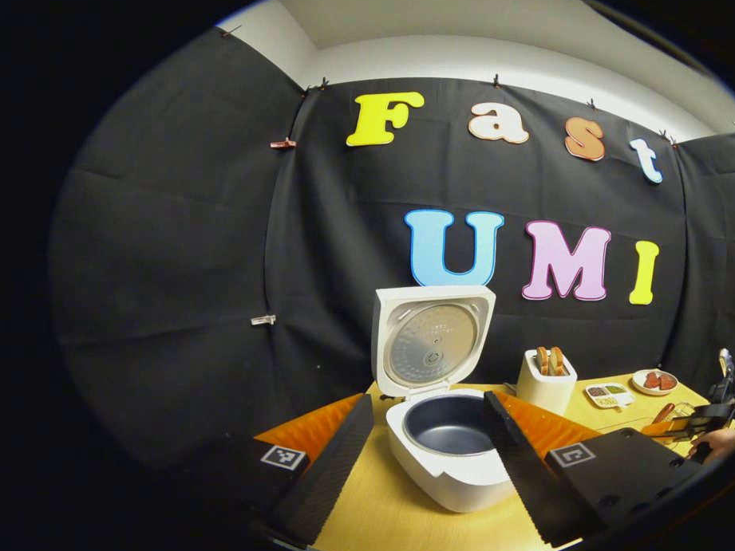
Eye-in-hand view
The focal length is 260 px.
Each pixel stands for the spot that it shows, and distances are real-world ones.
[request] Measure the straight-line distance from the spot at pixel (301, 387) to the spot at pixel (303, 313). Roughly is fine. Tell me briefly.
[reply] ~34 cm
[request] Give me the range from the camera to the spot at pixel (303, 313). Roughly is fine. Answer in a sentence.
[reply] The spot at pixel (303, 313) sits about 90 cm away.
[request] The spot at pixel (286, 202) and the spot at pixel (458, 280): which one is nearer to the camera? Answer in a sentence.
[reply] Pretty sure it's the spot at pixel (458, 280).
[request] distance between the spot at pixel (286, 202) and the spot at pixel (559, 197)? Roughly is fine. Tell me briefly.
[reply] approx 100 cm
